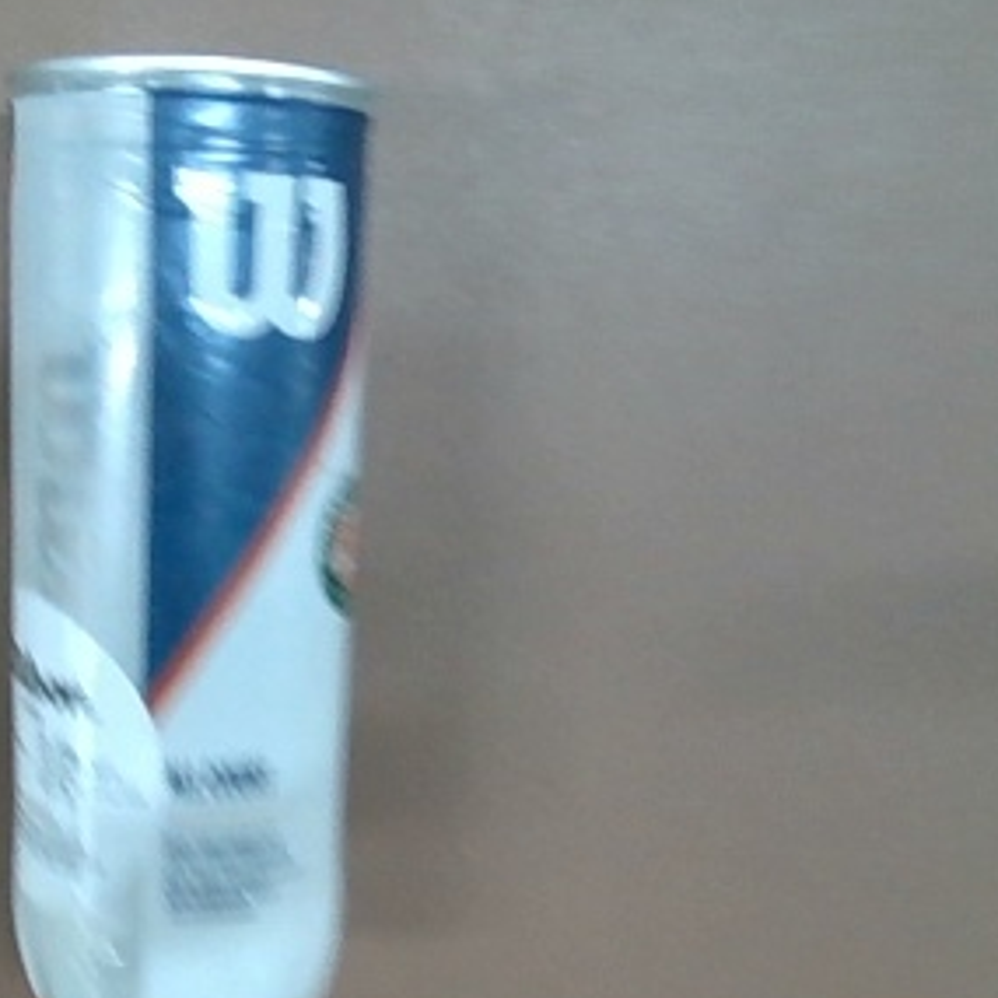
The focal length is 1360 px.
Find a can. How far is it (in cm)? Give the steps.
Position in the image: (190, 642)
Endpoints: (12, 565), (348, 565)
Size in pixels = 348 - 12 = 336 px
Real size ≈ 6.8 cm
Depth = focal length × real size / size in pixels = 1360 × 6.8 / 336 = 27.5 cm
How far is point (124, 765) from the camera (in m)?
0.27
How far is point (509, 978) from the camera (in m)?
0.36
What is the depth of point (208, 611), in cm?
26.2
